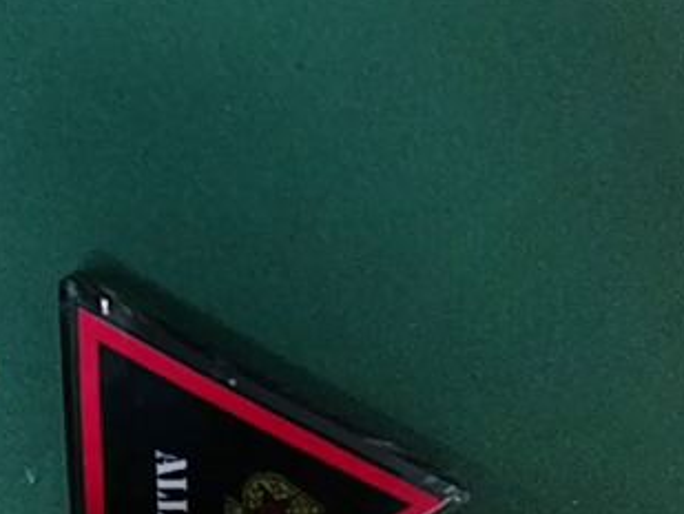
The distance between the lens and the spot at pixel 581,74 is 122 mm.
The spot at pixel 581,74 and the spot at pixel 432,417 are 61 mm apart.
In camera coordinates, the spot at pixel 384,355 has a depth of 119 mm.
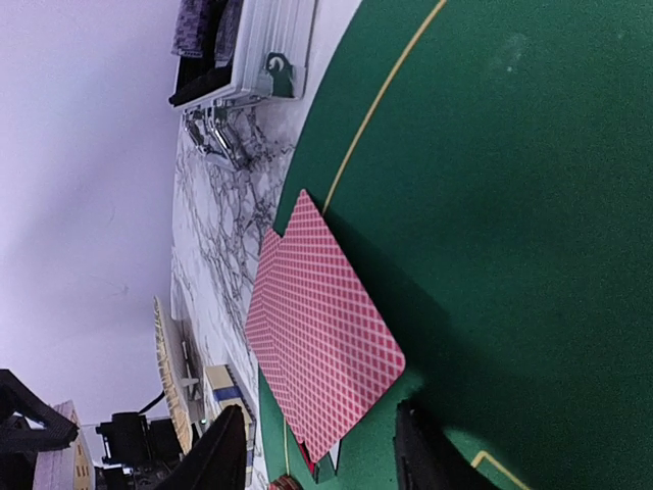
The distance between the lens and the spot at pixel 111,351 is 588 mm.
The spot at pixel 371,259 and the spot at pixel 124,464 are 515 mm apart.
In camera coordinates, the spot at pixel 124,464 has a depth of 385 mm.
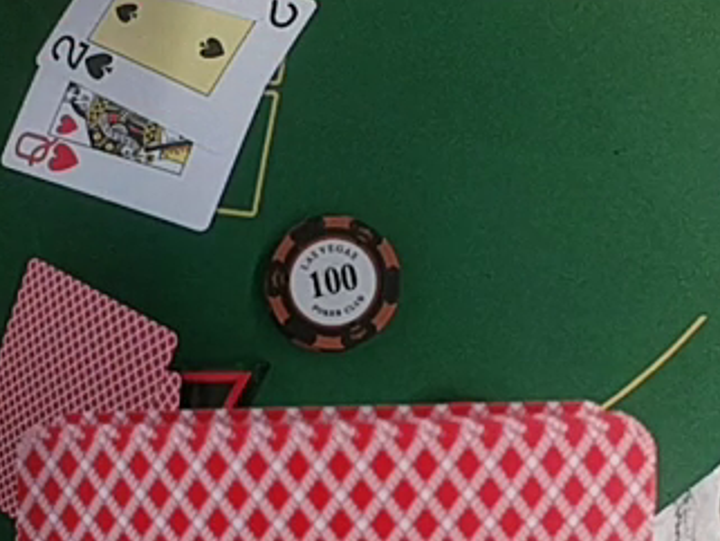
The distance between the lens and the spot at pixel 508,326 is 226 mm.
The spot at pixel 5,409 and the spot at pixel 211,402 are 78 mm apart.
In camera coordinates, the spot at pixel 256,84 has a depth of 247 mm.
